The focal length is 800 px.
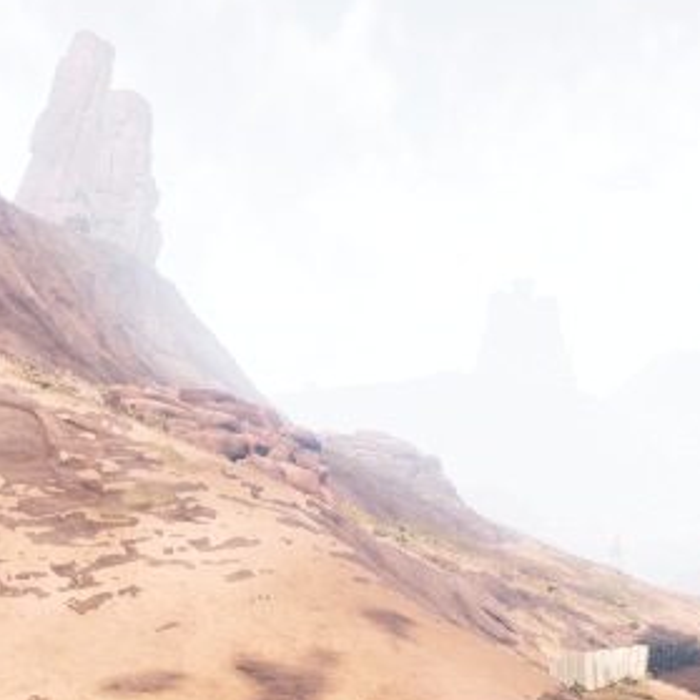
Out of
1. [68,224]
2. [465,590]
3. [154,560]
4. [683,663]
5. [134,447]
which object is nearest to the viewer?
[154,560]

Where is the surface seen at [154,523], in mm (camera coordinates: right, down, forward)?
(-4620, 3979, 18236)

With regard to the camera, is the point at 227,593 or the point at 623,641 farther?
the point at 623,641

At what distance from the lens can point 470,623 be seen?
29.0m

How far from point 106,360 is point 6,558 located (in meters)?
34.6

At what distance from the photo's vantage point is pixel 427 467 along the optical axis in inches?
3088

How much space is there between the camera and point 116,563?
16.2 m

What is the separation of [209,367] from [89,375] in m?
40.0

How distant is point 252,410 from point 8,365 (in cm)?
1719

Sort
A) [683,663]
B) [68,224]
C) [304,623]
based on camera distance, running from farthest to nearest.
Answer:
[68,224]
[683,663]
[304,623]

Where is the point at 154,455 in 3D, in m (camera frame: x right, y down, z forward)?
(-5.72, 3.01, 22.51)

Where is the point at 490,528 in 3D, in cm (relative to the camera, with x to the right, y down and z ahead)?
(1049, 1423, 6884)

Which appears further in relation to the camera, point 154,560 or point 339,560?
point 339,560

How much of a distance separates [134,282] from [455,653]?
2621 inches

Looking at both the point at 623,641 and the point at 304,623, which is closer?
the point at 304,623

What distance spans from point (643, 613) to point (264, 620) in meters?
42.7

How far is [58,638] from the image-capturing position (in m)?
12.8

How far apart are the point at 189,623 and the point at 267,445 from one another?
2177 cm

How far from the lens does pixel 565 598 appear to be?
45.7 m

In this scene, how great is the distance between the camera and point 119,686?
1142 centimetres

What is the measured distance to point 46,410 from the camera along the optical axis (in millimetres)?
23047

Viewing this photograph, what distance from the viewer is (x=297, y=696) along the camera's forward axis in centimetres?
1193

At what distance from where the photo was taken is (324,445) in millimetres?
68347
